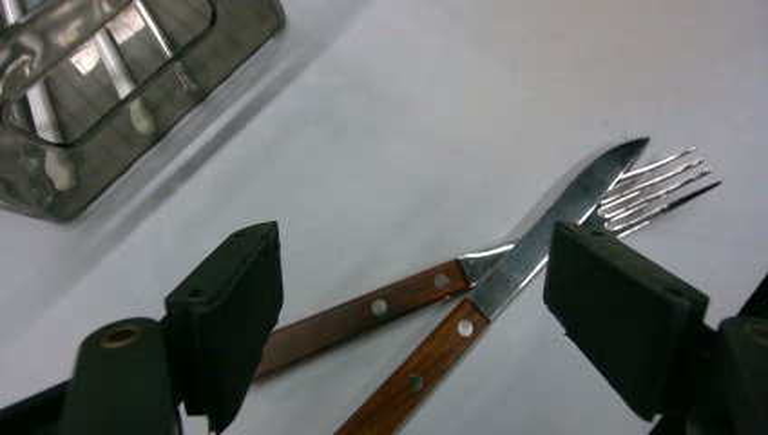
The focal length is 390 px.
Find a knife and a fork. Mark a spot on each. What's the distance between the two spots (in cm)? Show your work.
Knife: at (393, 403), depth ≈ 14.8 cm
Fork: at (625, 212), depth ≈ 17.0 cm
Offset across the image ≈ 12.4 cm
Depth offset = 17.0 - 14.8 = 2.2 cm
Distance = sqrt(offset across the image^2 + depth offset^2) = sqrt(12.4^2 + 2.2^2) = 12.6 cm
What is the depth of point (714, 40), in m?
0.190
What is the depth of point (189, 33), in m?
0.200
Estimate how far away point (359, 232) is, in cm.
17.2
